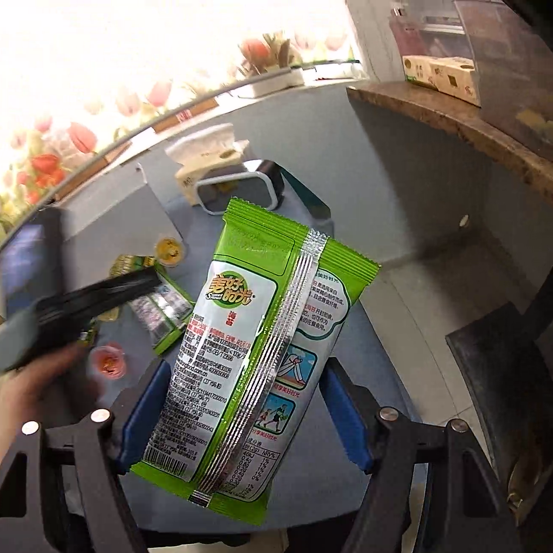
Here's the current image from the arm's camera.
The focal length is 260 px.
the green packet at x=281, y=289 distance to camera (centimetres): 10.7
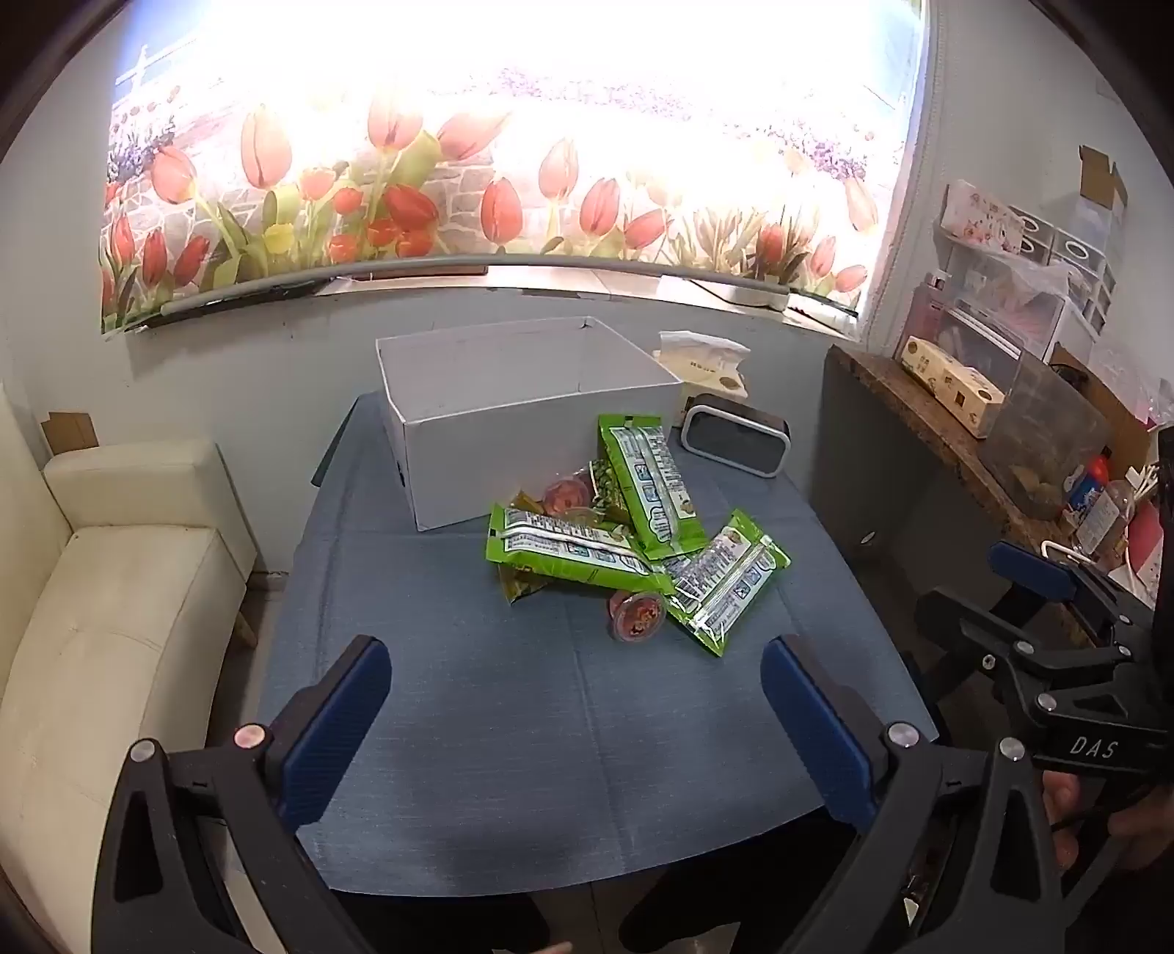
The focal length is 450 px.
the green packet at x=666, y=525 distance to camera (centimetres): 40.7
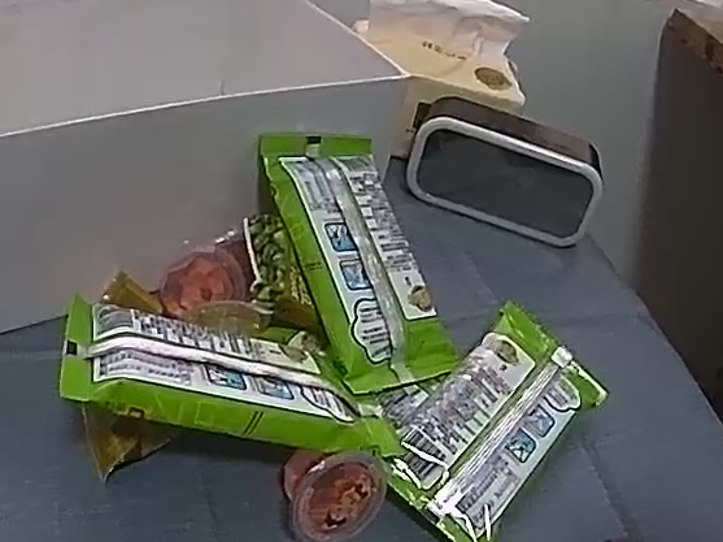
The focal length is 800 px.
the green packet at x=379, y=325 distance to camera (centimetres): 40.3
